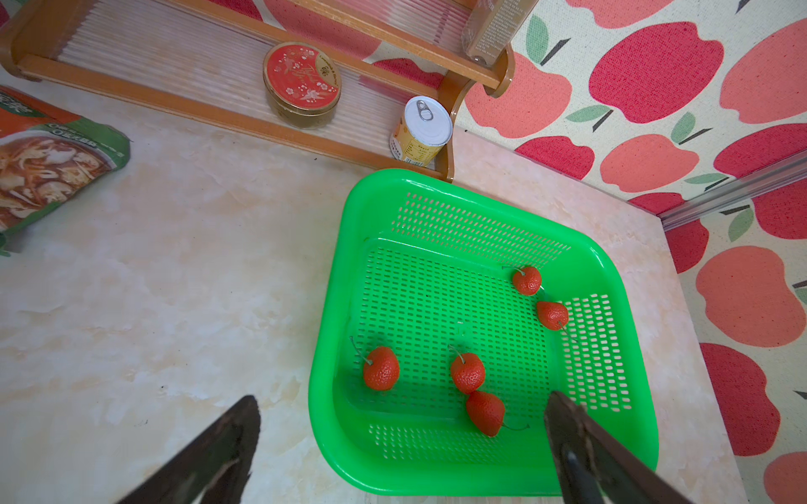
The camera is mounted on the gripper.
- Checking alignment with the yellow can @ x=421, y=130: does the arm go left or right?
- right
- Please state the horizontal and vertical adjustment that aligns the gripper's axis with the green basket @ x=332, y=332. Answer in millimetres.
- 52 mm left, then 67 mm down
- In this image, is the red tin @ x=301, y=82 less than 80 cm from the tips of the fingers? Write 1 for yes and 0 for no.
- 1
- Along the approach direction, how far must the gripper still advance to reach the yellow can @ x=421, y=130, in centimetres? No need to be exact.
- approximately 35 cm
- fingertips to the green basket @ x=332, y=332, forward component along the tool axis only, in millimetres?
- approximately 107 mm
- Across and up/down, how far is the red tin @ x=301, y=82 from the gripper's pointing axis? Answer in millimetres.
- 125 mm left, then 101 mm up
